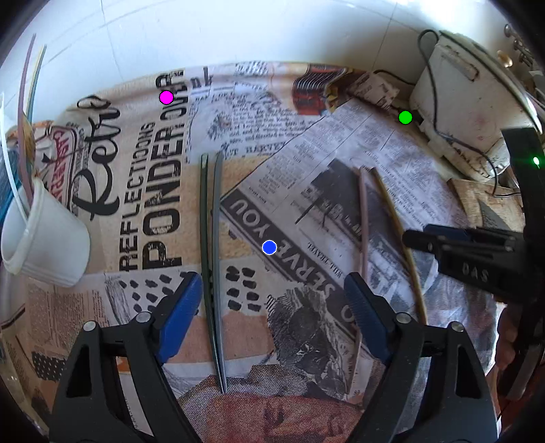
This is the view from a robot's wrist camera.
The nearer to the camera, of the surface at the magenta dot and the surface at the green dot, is the surface at the magenta dot.
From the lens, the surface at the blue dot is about 18.0 cm away.
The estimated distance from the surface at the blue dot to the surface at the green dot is 35.8 cm.
